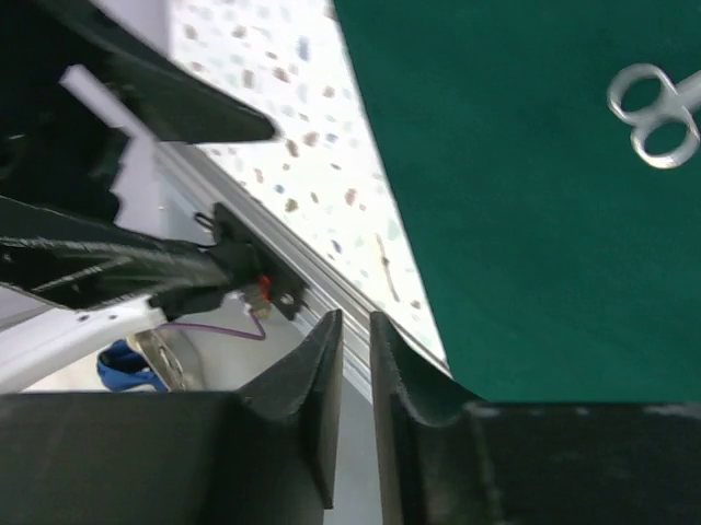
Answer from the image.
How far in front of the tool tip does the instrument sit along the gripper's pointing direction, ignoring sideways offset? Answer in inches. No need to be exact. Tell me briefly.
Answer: 5 inches more.
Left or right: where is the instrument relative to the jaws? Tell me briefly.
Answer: Easy: right.
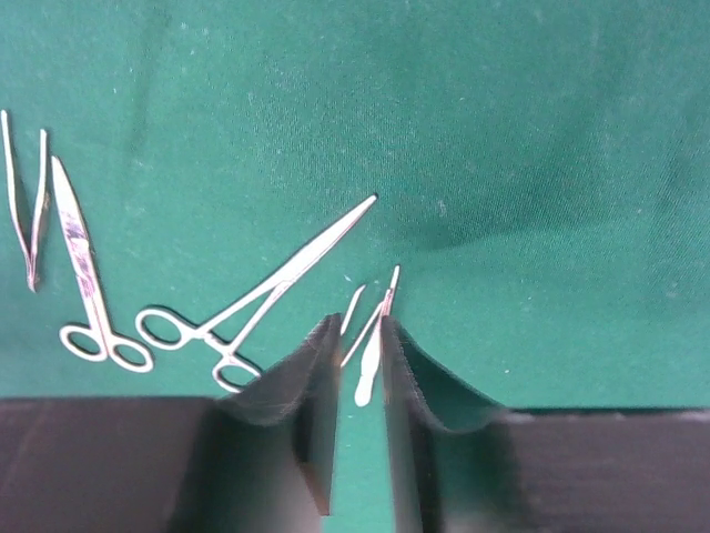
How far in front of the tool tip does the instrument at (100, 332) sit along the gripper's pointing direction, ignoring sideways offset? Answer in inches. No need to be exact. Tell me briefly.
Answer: 2 inches more.
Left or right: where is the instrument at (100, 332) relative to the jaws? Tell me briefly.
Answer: Easy: left.
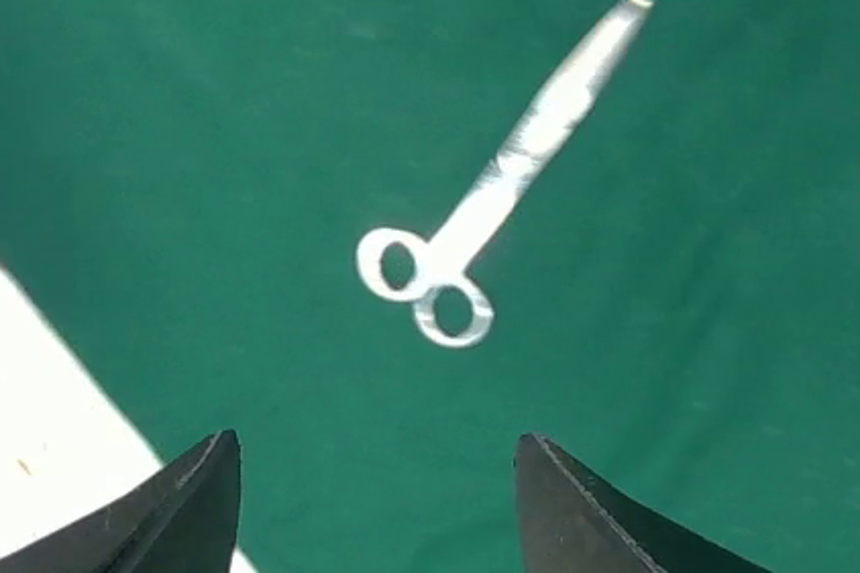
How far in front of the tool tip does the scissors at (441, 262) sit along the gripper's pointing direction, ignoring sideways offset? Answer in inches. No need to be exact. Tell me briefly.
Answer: 5 inches more.
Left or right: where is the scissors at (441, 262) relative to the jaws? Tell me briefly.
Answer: Easy: right.
